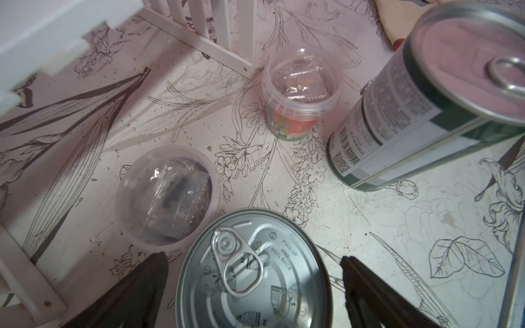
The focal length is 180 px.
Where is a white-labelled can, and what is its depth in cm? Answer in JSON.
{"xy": [402, 109], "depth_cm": 10.1}
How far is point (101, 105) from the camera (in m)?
0.222
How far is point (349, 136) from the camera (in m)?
0.152
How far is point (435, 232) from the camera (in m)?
0.176
